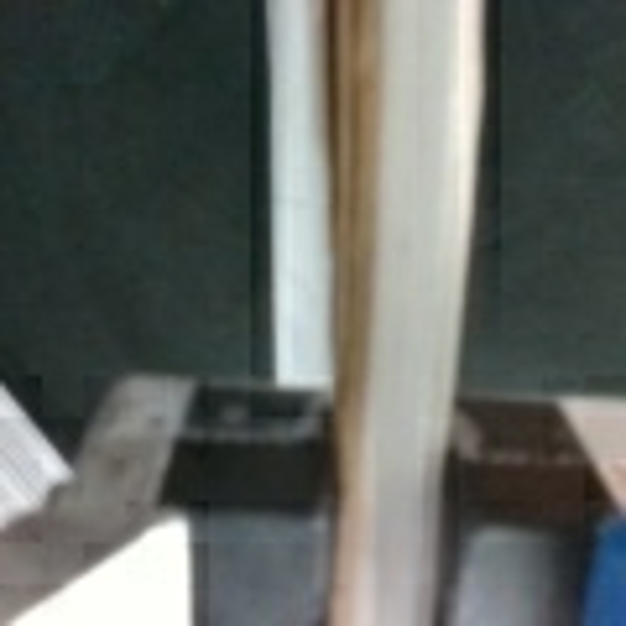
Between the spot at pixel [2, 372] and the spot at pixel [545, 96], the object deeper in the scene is the spot at pixel [2, 372].
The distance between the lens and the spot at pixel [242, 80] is 48 centimetres.
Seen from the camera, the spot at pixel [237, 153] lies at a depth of 50 centimetres.
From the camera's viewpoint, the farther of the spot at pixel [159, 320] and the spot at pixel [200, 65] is the spot at pixel [159, 320].
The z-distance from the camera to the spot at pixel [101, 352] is 60 centimetres.
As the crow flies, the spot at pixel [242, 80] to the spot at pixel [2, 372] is 32 centimetres.
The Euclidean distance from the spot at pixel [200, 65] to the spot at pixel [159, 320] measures 18 centimetres.
